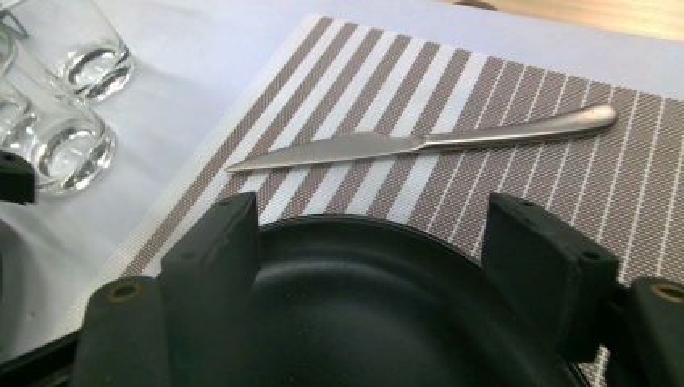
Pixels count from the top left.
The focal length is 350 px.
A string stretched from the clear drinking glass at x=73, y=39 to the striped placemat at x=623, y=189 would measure 405 mm.
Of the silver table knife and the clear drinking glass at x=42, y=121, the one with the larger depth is the clear drinking glass.
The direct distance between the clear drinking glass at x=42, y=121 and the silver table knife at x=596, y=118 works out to 369 mm.
